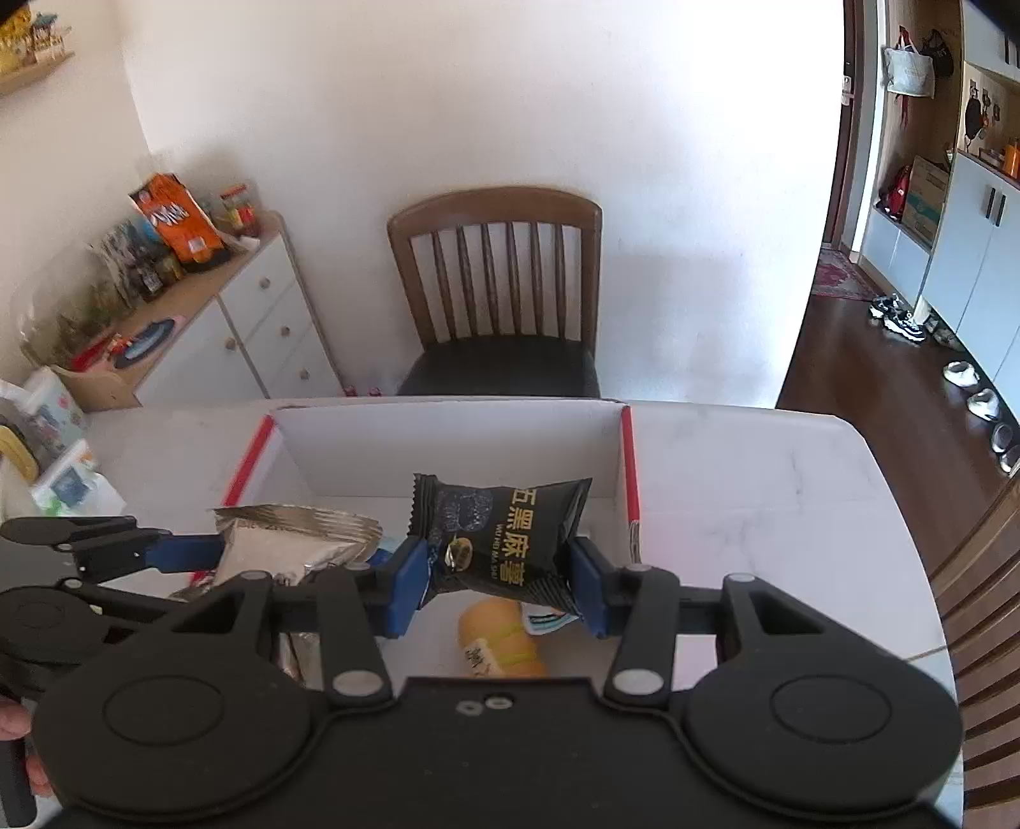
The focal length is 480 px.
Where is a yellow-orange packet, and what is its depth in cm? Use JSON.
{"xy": [501, 645], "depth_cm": 27.3}
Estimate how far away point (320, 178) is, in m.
0.917
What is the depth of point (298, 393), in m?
1.124
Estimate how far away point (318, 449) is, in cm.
38.0
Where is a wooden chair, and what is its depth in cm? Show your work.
Position in the image: (498, 287)
Endpoints: (403, 290), (598, 292)
Apparent size = sqrt((598 - 403)^2 + (292 - 290)^2) = 195 px
True size: about 44.2 cm
Distance = focal length * true size / apparent size = 480 * 44.2 / 195 = 108.8 cm
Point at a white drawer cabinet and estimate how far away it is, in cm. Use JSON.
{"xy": [242, 318], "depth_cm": 88.2}
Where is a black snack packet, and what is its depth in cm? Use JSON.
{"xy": [503, 535], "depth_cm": 14.4}
